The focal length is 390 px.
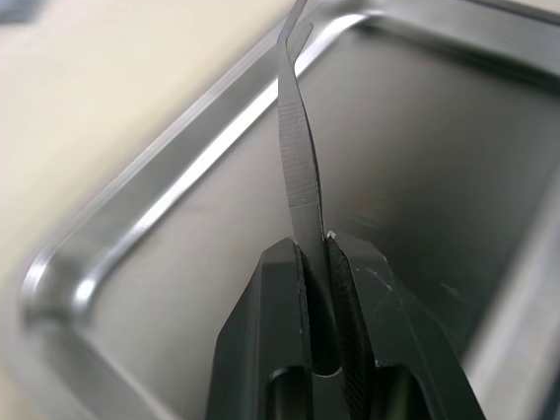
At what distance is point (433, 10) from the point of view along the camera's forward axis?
22.4cm

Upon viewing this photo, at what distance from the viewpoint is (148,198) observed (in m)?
0.186

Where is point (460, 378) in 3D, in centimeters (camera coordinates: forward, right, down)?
(5.8, 2.7, 2.5)

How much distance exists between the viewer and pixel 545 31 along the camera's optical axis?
7.83 inches

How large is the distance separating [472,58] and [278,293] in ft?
0.701

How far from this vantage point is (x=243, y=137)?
0.670ft

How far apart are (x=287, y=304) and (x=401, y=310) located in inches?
0.76

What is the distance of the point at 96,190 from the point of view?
0.184 meters

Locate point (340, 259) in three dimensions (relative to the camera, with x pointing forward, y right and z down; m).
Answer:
(0.078, 0.012, 0.010)

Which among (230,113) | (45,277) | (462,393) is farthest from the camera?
(230,113)

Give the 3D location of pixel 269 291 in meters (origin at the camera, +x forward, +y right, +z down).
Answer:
(0.070, -0.002, 0.015)

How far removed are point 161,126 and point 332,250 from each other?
15.0 centimetres

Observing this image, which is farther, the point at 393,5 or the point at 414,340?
the point at 393,5

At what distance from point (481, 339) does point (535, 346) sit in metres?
0.017

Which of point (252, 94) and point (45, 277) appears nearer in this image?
point (45, 277)

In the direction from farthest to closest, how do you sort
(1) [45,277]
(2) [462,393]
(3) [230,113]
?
(3) [230,113] > (1) [45,277] > (2) [462,393]

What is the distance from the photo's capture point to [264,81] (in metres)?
0.217

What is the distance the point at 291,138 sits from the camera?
106 mm

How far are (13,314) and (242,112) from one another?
0.141 meters

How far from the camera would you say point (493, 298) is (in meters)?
0.152

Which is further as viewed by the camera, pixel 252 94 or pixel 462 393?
pixel 252 94

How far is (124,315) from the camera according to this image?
161 mm

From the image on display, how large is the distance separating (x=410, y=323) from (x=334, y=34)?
22.2 cm
